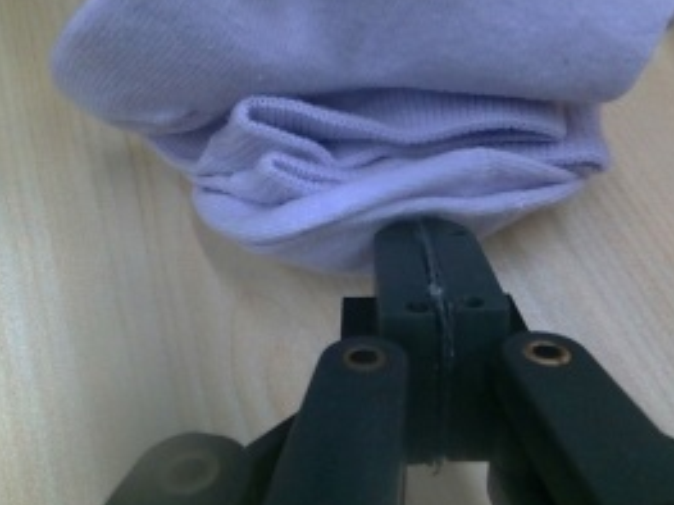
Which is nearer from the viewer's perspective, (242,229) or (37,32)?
(242,229)

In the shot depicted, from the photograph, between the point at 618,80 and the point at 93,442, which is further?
the point at 93,442

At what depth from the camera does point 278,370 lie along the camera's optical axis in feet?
0.379

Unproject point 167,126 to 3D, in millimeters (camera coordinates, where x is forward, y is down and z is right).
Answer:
(95, -21, -28)

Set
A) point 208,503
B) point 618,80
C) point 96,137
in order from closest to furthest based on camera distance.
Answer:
point 208,503, point 618,80, point 96,137

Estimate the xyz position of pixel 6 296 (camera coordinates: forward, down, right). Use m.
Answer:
(0.125, 0.009, -0.072)

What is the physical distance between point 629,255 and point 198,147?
91mm

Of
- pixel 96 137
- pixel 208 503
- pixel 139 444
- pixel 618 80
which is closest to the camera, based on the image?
pixel 208 503

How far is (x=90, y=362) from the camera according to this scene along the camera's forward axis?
4.69 inches

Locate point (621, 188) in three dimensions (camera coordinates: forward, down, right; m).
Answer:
(0.122, -0.015, 0.065)

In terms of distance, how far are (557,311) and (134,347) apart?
0.291 feet

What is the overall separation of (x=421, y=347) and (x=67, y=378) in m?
0.084

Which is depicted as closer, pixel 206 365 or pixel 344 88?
pixel 344 88

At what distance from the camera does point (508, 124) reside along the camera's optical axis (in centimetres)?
8.9

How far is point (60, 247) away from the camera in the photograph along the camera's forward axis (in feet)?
0.421

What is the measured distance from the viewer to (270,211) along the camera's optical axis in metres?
0.092

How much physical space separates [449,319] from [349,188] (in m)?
0.031

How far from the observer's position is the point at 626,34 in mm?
77

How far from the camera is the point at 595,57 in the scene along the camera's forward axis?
3.10 inches

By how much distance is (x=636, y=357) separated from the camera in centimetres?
11.0

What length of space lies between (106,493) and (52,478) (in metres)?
0.011

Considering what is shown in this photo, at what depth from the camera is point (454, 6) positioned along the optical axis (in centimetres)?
8.5
